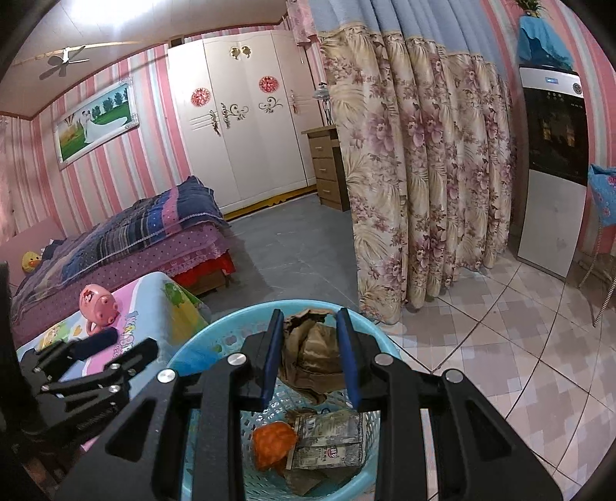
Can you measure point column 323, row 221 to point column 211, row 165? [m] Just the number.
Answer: 1.32
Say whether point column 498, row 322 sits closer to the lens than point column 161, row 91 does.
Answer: yes
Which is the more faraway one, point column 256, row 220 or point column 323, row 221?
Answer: point column 256, row 220
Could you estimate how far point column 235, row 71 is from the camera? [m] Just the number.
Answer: 1.91
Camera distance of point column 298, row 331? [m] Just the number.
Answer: 0.12
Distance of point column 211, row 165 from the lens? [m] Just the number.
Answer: 2.19
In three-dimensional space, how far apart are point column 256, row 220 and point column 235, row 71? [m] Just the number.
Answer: 1.69
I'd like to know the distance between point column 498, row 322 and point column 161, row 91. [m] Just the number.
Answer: 3.70
